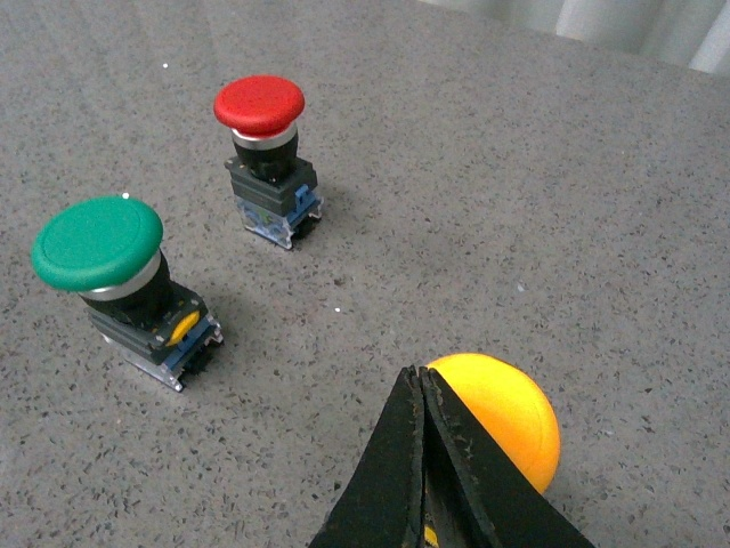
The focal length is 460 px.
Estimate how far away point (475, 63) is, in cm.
37.3
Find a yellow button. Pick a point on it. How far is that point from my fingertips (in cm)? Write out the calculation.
Where the fingertips would meet: pixel (401, 381), depth ≈ 10.0 cm
Yellow button: pixel (508, 424), depth ≈ 10.6 cm
Forward = object depth - fingertip depth = 10.6 - 10.0 = 0.6 cm
Right of the fingertips ≈ 2.6 cm
Down from the fingertips ≈ 1.1 cm
Total distance = √(forward² + right² + down²) = √(0.6² + 2.6² + 1.1²) = 2.9 cm
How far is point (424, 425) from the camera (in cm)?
8.1
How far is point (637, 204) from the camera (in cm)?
26.9
